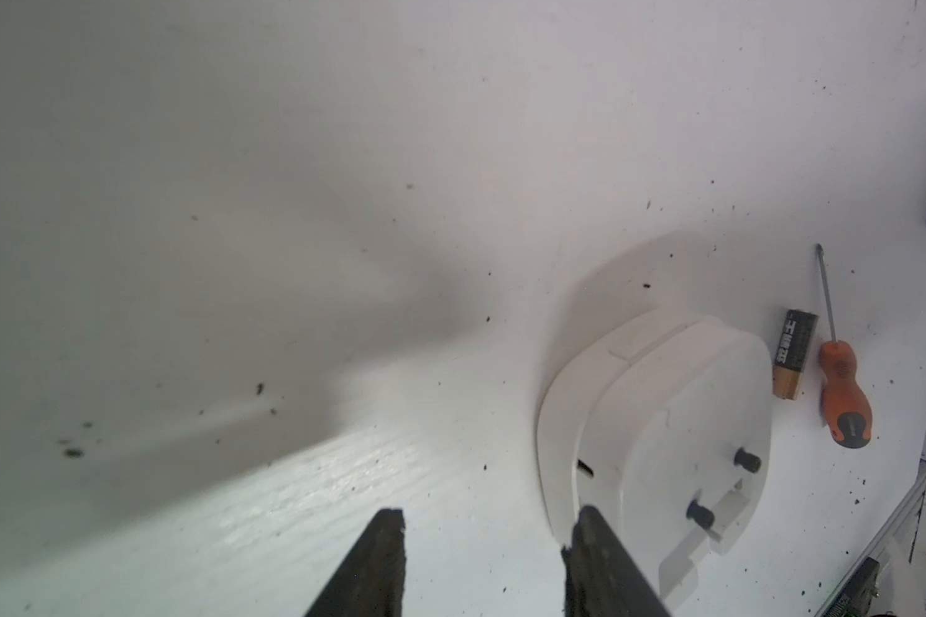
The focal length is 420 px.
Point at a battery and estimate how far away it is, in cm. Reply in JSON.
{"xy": [798, 322], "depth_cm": 24.1}
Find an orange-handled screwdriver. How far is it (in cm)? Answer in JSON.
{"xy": [843, 400], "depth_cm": 28.8}
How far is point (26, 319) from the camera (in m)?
0.075
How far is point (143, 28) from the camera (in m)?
0.076
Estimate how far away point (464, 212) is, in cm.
11.8
